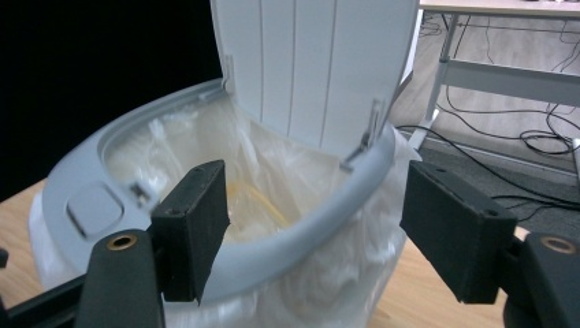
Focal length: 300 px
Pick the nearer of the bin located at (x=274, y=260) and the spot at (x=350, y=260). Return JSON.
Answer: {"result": "bin located at (x=274, y=260)"}
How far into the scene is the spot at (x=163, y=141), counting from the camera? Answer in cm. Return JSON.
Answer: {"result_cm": 25.0}
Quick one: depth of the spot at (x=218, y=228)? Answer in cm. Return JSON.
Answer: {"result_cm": 9.2}
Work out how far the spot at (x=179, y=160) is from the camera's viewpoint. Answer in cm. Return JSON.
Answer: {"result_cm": 26.1}
